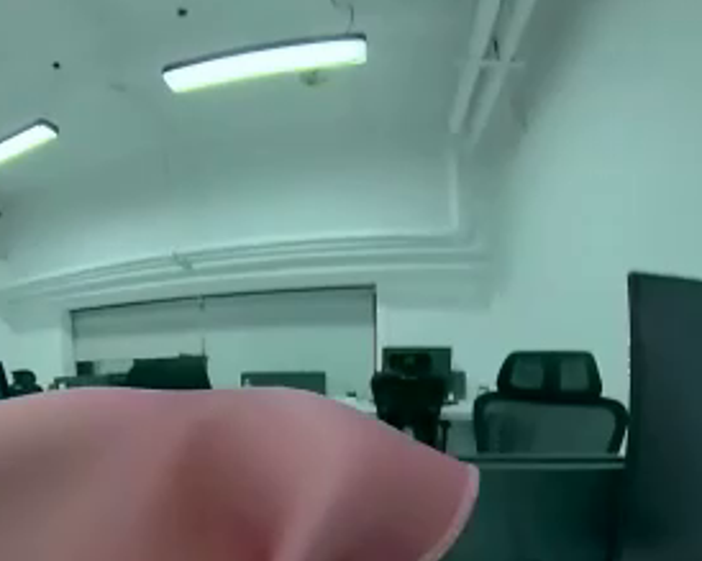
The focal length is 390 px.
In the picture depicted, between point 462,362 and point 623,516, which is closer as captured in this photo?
point 623,516

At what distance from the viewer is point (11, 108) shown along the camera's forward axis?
2715mm

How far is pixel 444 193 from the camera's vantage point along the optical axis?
3.52m

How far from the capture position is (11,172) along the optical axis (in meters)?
3.52

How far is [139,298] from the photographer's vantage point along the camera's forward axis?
389.7 centimetres

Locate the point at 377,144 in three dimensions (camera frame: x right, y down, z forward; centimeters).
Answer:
(24.8, -121.3, 361.8)

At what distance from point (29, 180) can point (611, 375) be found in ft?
18.13

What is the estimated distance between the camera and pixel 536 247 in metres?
2.60

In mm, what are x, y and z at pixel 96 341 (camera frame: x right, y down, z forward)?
(-2938, 557, 3925)

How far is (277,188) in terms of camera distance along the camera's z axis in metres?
3.64

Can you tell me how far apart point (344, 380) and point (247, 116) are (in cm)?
255.9

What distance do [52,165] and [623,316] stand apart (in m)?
4.97

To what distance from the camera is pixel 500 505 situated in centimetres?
40.0

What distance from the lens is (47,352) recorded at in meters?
3.74

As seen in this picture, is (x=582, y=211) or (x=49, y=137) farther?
(x=49, y=137)

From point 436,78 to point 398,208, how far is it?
43.09 inches

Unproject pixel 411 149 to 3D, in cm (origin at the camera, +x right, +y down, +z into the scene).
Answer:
(53.3, -116.0, 359.0)

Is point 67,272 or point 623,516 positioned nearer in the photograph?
point 623,516

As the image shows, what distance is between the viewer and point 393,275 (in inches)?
142.05

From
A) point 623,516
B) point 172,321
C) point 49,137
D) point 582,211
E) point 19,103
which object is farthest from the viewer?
point 172,321

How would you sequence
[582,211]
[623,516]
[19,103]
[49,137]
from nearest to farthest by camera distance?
[623,516]
[582,211]
[49,137]
[19,103]

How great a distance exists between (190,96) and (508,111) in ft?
8.15

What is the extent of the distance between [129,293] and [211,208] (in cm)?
132.3
